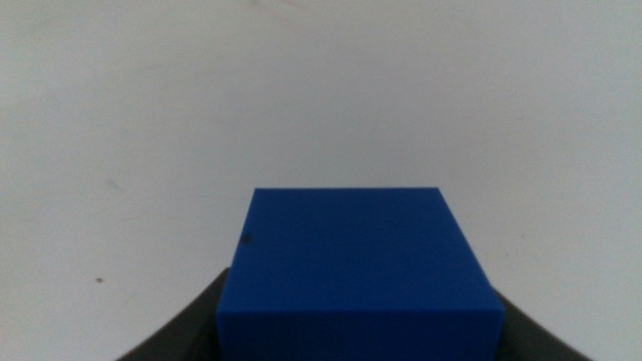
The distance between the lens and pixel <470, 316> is 9.8 cm.
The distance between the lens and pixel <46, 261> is 27.4 cm.
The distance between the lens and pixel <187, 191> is 26.5 cm.
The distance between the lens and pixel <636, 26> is 24.5 cm.
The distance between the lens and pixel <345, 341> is 9.3 cm.
